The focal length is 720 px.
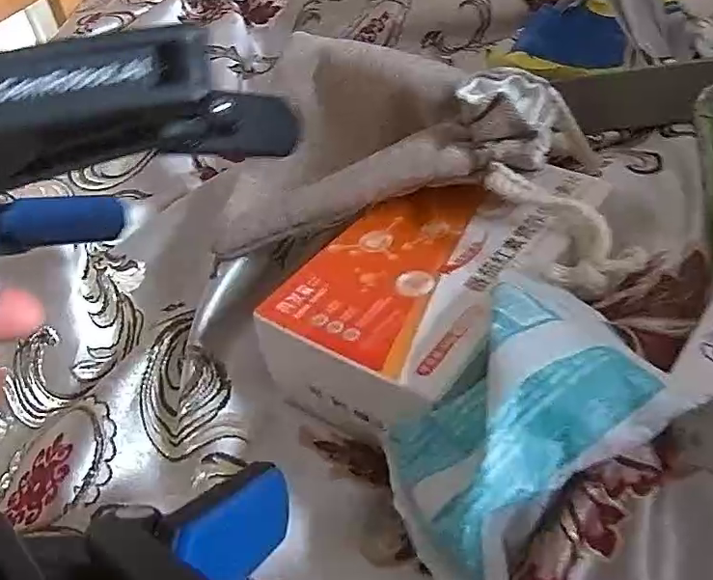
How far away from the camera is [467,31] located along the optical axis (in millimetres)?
518

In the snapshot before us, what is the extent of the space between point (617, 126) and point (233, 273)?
206mm

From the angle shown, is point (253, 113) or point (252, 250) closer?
point (253, 113)

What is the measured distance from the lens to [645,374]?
180 millimetres

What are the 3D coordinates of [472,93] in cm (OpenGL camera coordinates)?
(3.8, 6.8, -23.8)

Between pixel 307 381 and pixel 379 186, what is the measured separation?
7.3cm

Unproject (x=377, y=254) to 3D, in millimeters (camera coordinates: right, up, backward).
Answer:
(7, 12, -252)

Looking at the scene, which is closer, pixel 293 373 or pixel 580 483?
pixel 580 483

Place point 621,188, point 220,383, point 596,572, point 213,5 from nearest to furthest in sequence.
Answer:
point 596,572, point 220,383, point 621,188, point 213,5

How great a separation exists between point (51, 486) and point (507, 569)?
0.525 ft

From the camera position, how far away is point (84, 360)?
307mm

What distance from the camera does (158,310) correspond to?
326mm

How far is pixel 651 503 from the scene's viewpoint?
7.28 inches

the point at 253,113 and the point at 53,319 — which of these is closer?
the point at 253,113

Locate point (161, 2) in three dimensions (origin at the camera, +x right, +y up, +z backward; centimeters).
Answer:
(-18.9, 25.8, -60.6)

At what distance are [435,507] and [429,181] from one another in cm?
11.9

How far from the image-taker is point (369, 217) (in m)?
0.269

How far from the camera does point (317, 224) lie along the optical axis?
273 mm

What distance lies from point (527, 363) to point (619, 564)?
61mm

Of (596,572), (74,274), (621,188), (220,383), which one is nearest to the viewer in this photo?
(596,572)

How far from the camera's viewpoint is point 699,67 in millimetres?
298

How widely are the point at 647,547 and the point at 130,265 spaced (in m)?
0.268

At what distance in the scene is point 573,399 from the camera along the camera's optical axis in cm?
17.3
